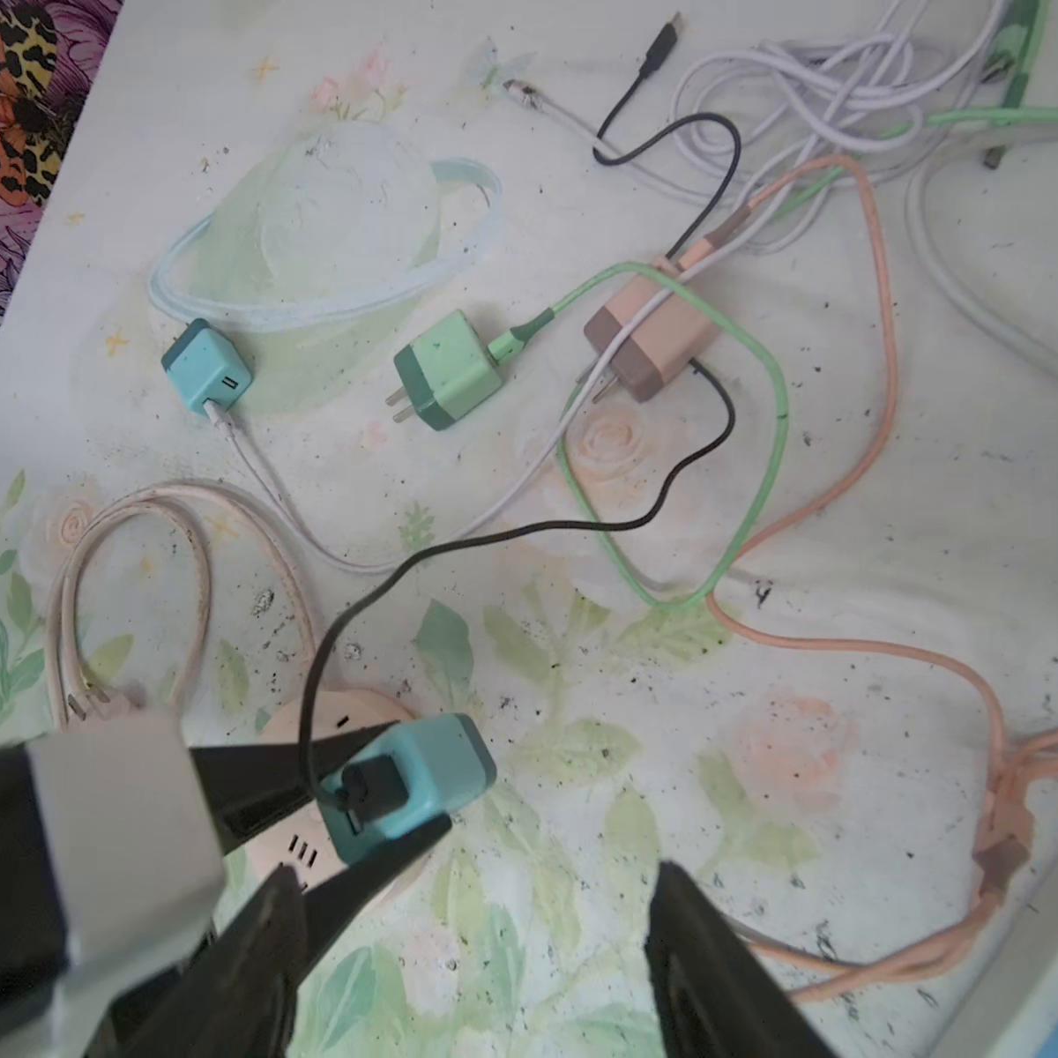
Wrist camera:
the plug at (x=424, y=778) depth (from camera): 7 in
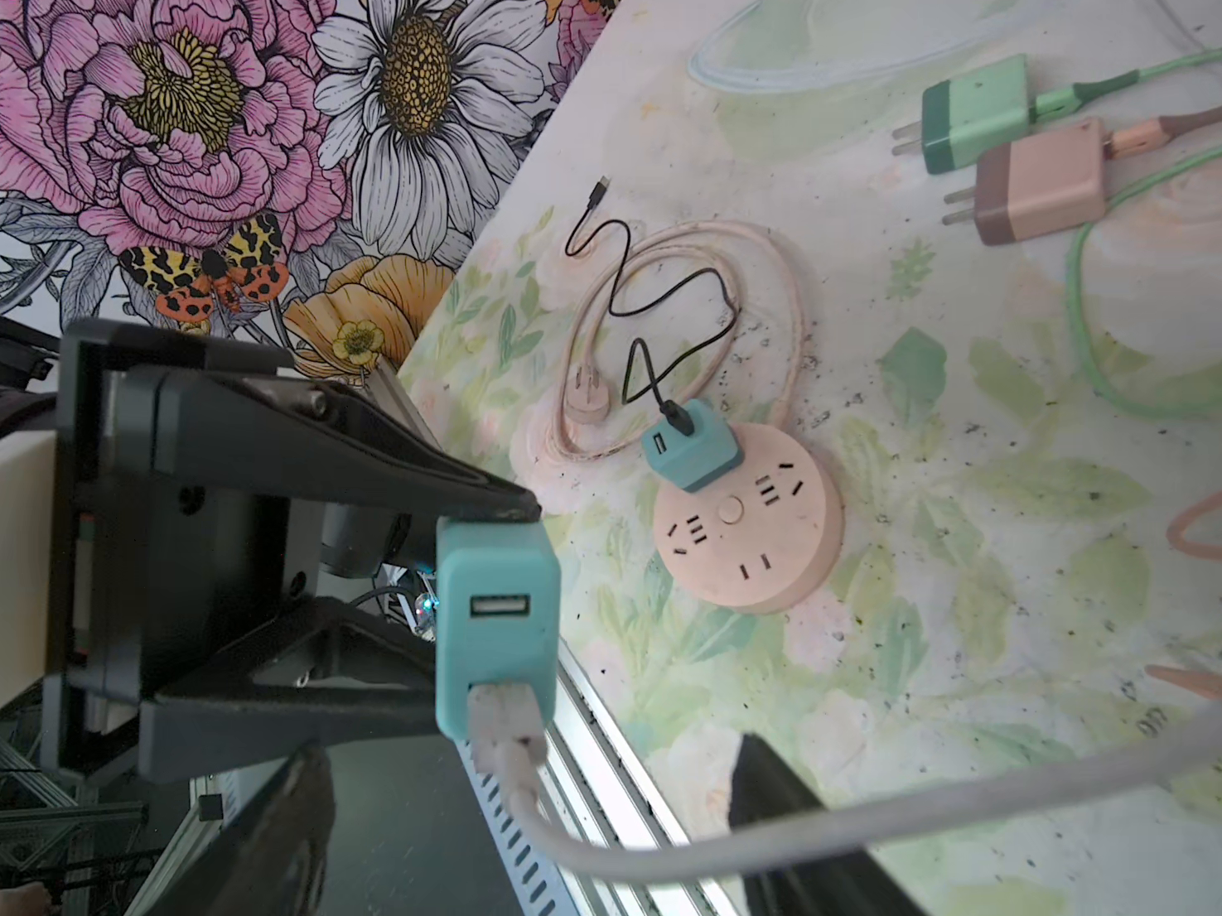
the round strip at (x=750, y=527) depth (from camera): 12 in
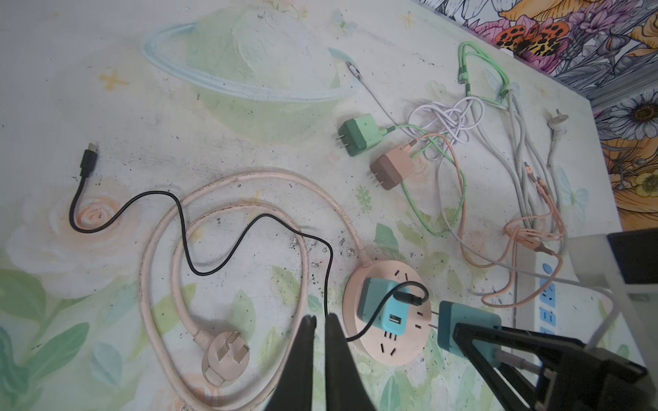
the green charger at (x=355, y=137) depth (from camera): 12 in
